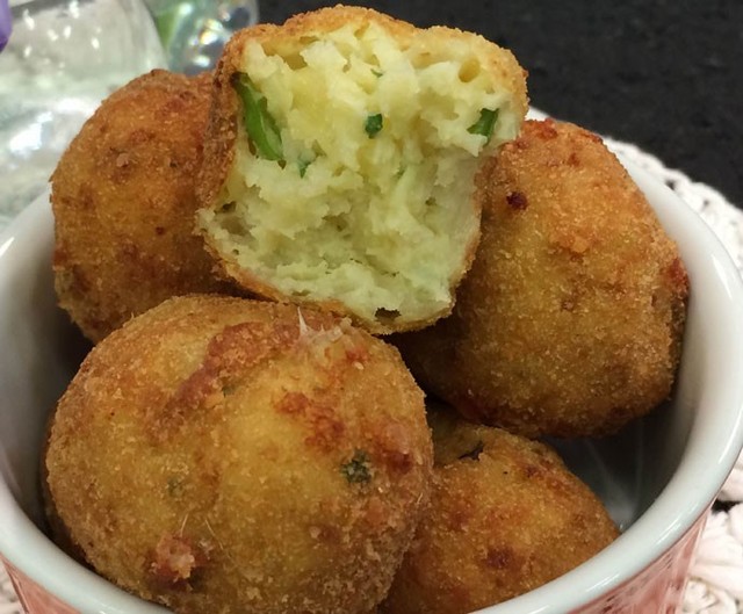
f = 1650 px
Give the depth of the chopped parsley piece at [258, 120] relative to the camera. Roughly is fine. 0.21 m
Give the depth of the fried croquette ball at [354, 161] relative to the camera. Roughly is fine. 0.21 m
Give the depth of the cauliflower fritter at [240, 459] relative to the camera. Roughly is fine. 0.19 m
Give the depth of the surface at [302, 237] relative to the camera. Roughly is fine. 0.21 m
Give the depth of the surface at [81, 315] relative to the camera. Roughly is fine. 0.23 m
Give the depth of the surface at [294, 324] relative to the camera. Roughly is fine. 0.20 m
